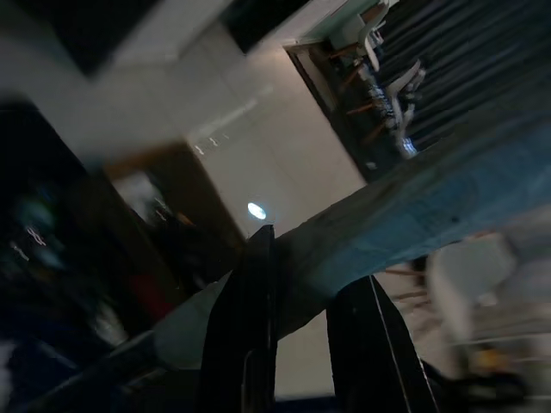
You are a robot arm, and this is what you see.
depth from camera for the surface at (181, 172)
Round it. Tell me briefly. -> 84cm, roughly.
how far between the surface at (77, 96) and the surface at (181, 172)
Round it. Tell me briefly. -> Best guess: 31cm.
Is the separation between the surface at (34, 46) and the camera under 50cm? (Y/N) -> N
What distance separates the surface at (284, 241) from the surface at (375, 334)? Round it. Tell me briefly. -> 3cm or so.
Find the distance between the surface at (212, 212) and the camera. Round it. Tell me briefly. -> Its depth is about 84cm.
